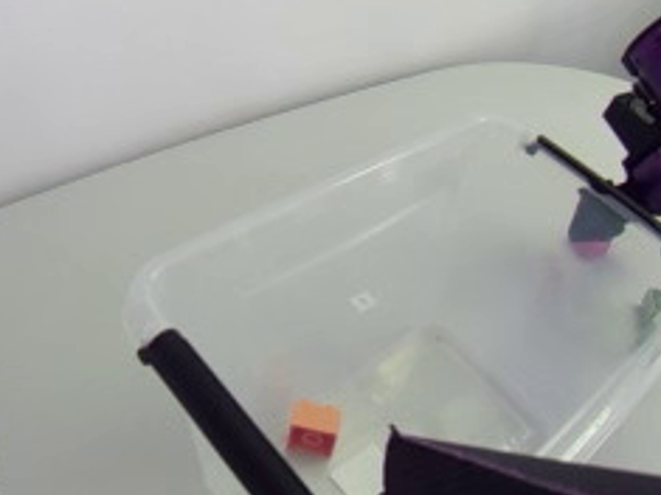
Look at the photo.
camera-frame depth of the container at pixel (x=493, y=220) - 44.3 cm
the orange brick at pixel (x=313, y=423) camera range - 39.8 cm
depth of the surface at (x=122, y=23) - 53.7 cm
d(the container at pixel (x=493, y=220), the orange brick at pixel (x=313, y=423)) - 18.7 cm
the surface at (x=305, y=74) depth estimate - 72.4 cm
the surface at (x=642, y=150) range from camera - 49.3 cm
